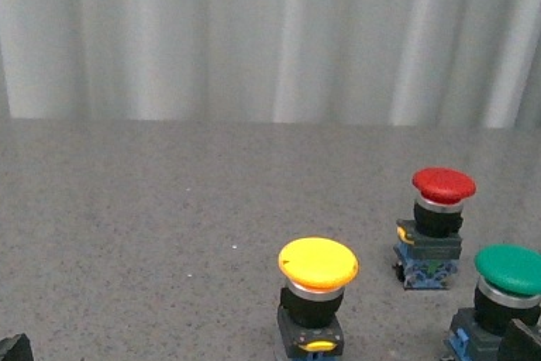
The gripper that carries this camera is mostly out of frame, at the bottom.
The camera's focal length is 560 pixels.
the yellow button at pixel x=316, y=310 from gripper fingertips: 7.1 in.
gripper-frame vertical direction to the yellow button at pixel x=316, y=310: Down.
